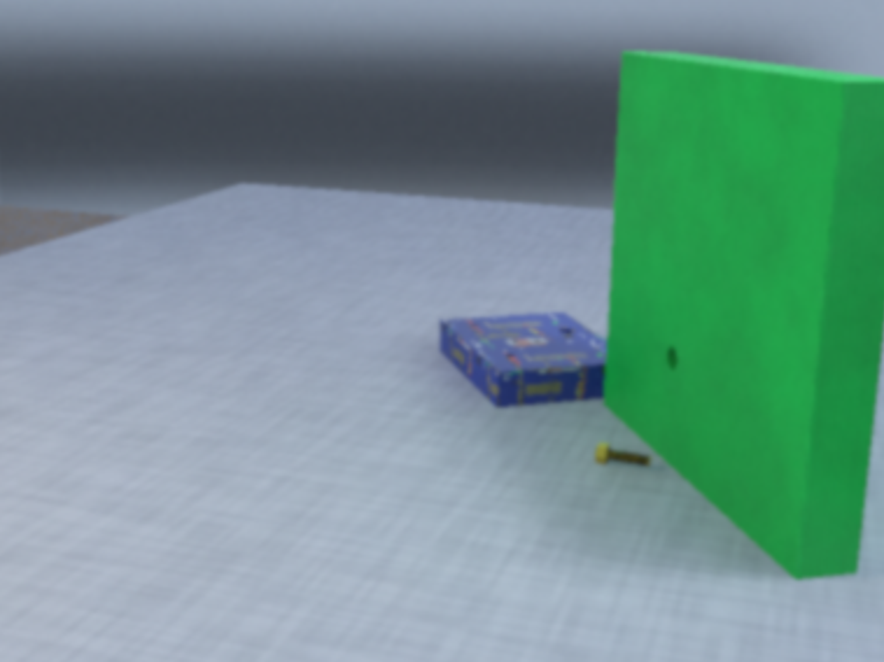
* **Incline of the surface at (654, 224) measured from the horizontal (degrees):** 90
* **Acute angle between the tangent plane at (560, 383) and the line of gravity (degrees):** 0
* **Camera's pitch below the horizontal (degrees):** 16
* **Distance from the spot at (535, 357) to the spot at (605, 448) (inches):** 4.4
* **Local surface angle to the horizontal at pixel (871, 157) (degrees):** 90
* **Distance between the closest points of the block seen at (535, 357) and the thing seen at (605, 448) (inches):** 3.2
